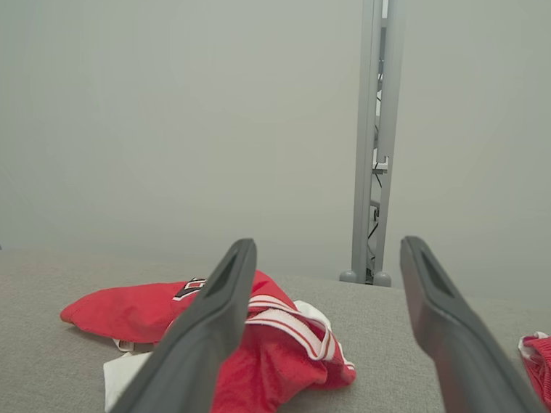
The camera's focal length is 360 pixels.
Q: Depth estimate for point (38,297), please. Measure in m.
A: 0.459 m or so.
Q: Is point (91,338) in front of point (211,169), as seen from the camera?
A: Yes
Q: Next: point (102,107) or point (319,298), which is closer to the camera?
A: That's point (319,298).
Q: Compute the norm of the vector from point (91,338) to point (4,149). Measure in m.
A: Close to 0.748 m.
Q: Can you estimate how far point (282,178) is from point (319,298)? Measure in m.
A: Approximately 0.358 m.
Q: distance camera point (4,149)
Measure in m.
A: It's 0.910 m away.
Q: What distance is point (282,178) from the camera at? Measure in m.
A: Close to 0.749 m.
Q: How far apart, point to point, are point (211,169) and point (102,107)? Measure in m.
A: Just about 0.267 m.
